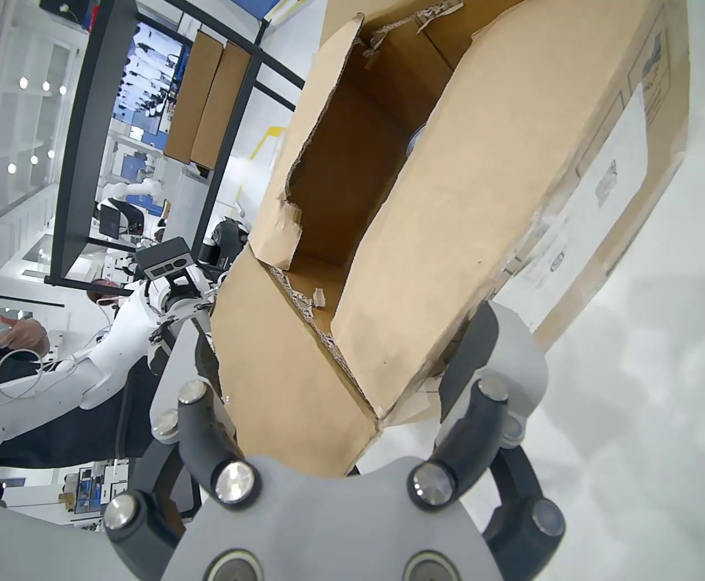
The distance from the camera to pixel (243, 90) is 646 millimeters.
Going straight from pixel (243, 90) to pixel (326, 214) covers 551 millimeters.
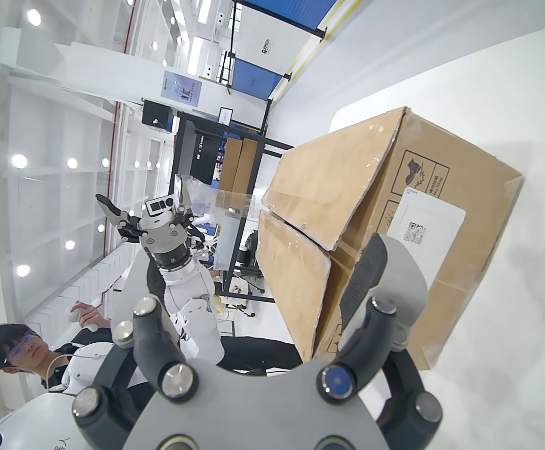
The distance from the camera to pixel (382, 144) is 167 millimeters.
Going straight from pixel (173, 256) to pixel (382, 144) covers 343 millimeters.
